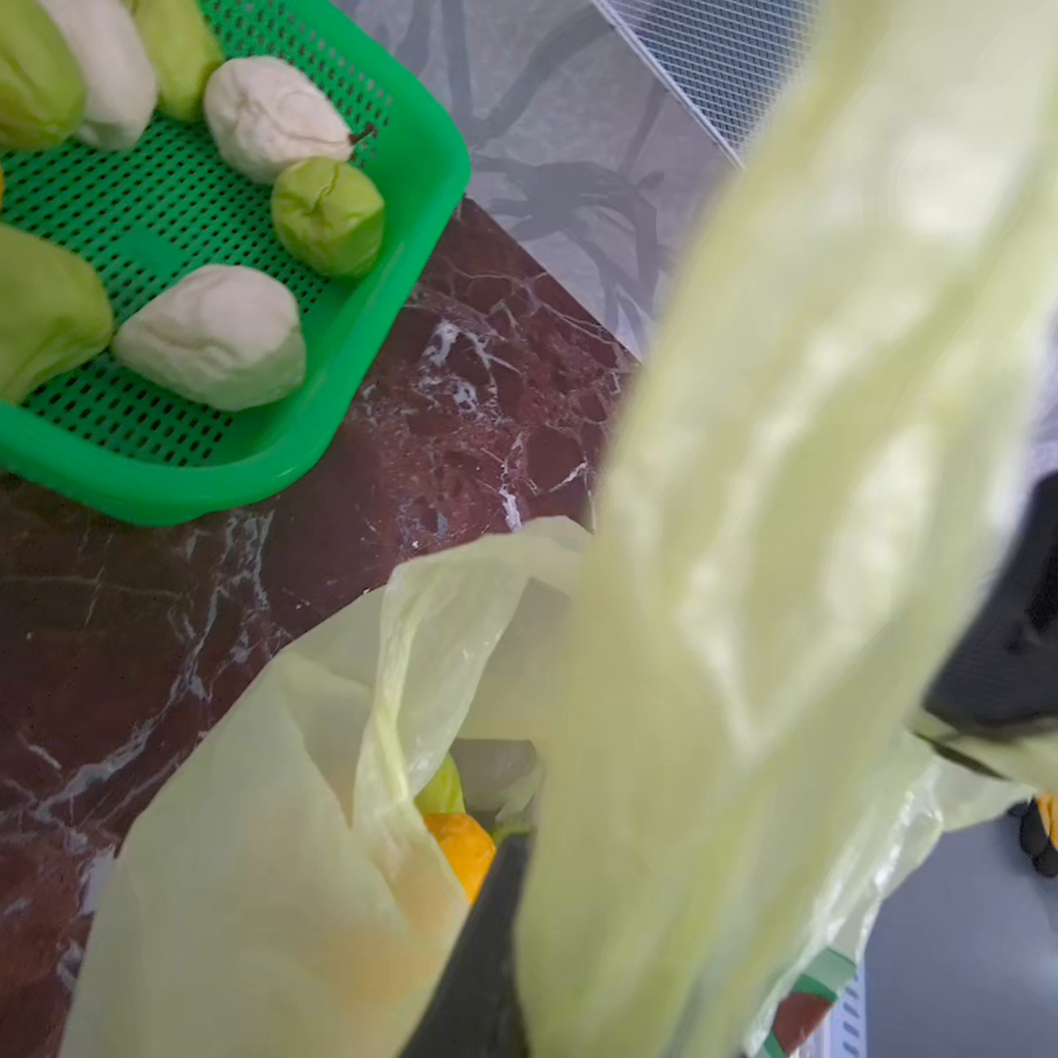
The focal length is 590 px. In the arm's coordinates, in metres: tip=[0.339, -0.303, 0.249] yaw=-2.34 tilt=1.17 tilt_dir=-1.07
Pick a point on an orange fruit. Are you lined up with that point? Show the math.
Orange fruit: at (470, 850)
Going straight down, the gripper lands at: (266, 928)
Gap right in the picture ≈ 0.022 m
Gap up in the picture ≈ 0.013 m
Picture right, in the arm's axes = (cos(yaw), sin(yaw)) = (cos(-2.34), sin(-2.34)) = (-0.696, -0.718)
Picture up, in the arm's axes = (-sin(yaw), cos(yaw)) = (0.718, -0.696)
Move = gap right × picture right + gap up × picture up = 0.022 × (-0.696, -0.718) + 0.013 × (0.718, -0.696) = (-0.006, -0.025) m
Target = tip + move = (0.339, -0.303) + (-0.006, -0.025) = (0.333, -0.328) m
Length of the move = √((-0.006)² + (-0.025)²) = 0.026 m
Lined up (within 0.02 m)? 0.026 ≥ 0.02, so no
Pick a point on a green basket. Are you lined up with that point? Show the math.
Green basket: at (152, 211)
Going straight down, the gripper lands at: (266, 928)
Gap right in the picture ≈ -0.163 m
Gap up in the picture ≈ 0.345 m
Picture right, in the arm's axes = (cos(yaw), sin(yaw)) = (cos(-2.34), sin(-2.34)) = (-0.696, -0.718)
Picture up, in the arm's axes = (-sin(yaw), cos(yaw)) = (0.718, -0.696)
Move = gap right × picture right + gap up × picture up = -0.163 × (-0.696, -0.718) + 0.345 × (0.718, -0.696) = (0.361, -0.123) m
Target = tip + move = (0.339, -0.303) + (0.361, -0.123) = (0.700, -0.426) m
Length of the move = √(0.361² + (-0.123)²) = 0.381 m
Lined up (within 0.02 m)? 0.381 ≥ 0.02, so no
